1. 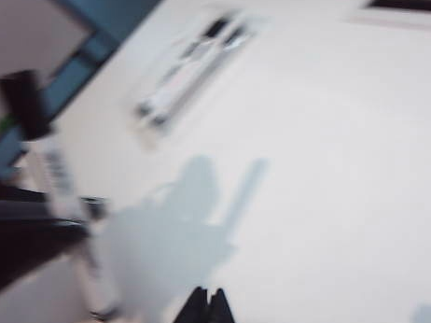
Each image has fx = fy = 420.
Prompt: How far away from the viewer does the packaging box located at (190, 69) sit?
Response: ~19.0 inches

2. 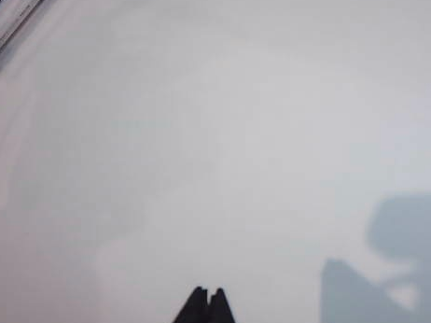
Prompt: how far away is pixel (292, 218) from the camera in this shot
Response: ~8.4 inches

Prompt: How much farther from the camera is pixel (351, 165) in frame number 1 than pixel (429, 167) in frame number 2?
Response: 3.1 inches

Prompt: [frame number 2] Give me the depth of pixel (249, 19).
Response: ~11.4 inches

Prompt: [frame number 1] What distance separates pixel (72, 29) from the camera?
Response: ~91.0 inches

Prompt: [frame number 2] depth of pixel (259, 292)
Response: ~8.1 inches

